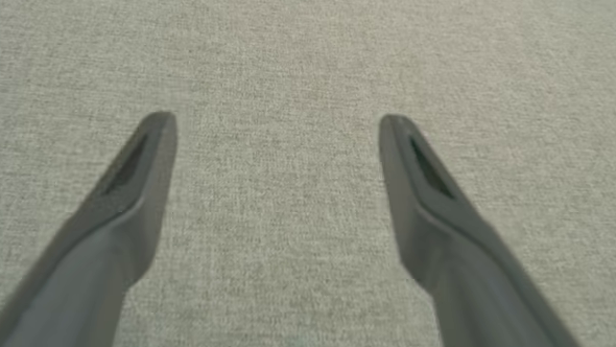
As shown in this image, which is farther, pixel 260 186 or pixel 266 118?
pixel 266 118

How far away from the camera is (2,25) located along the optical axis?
21.0cm

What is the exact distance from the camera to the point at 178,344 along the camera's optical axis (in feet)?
0.49

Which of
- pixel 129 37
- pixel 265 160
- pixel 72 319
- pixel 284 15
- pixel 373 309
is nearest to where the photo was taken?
pixel 72 319

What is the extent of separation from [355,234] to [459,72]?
120 mm

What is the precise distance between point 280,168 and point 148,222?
114 mm

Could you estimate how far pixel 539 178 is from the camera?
0.22 metres

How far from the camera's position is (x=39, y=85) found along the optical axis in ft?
0.63

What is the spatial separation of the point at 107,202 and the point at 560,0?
1.201 feet

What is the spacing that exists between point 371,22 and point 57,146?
6.89 inches

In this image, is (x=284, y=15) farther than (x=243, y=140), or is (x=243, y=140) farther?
(x=284, y=15)

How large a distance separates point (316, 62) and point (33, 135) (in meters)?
0.13

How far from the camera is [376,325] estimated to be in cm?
16.7

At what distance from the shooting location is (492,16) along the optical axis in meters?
0.31

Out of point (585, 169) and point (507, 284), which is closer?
point (507, 284)

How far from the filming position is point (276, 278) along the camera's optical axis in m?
0.17

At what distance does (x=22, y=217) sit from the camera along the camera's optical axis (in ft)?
0.52

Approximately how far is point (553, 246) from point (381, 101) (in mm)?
87

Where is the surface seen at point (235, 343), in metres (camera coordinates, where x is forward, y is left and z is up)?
(0.154, 0.021, -0.049)

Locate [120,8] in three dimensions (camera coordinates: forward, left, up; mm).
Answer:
(235, 92, 81)

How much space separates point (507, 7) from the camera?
323mm

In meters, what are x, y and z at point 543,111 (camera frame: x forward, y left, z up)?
(0.253, -0.113, 0.031)

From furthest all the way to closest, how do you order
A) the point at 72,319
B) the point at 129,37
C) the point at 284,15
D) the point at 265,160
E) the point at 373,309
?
the point at 284,15
the point at 129,37
the point at 265,160
the point at 373,309
the point at 72,319
